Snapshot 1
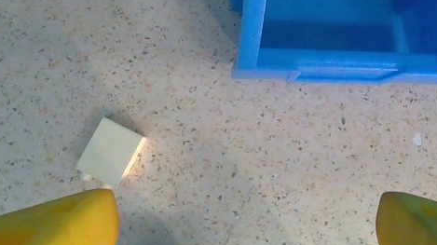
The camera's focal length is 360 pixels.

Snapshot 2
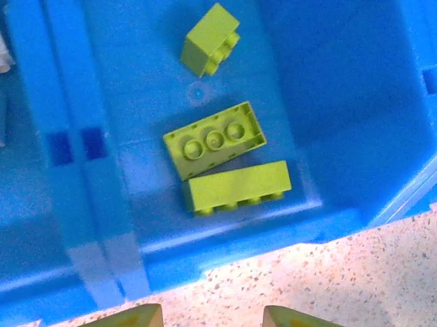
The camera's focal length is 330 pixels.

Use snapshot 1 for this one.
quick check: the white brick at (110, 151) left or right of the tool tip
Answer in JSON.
{"value": "left"}

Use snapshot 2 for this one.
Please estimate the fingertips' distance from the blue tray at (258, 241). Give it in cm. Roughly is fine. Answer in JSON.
{"value_cm": 9}

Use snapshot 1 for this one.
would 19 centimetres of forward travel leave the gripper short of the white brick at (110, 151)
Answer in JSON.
{"value": false}

